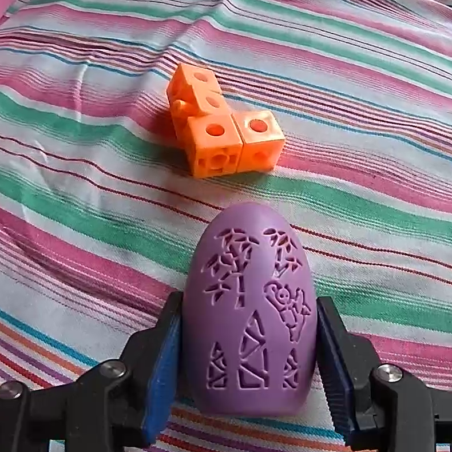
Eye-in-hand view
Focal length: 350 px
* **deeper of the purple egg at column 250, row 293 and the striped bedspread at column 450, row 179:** striped bedspread
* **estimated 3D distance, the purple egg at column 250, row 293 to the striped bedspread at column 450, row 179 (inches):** 5
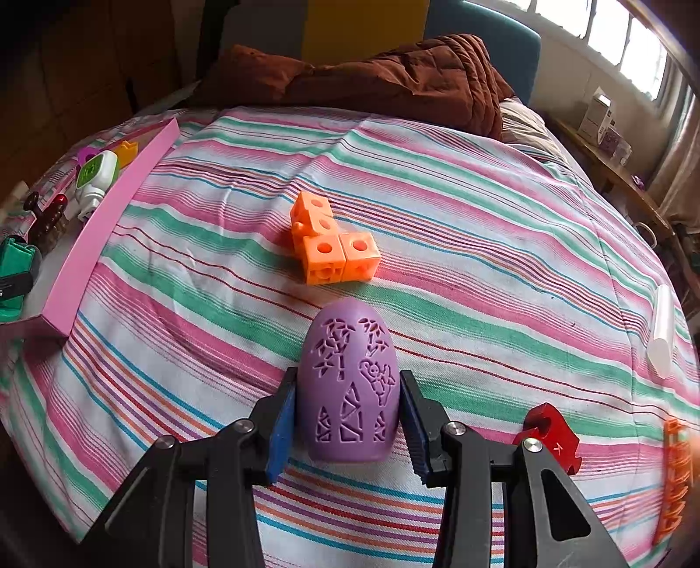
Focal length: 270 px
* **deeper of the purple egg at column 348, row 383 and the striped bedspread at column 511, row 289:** striped bedspread
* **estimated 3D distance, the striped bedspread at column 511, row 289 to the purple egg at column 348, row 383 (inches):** 5
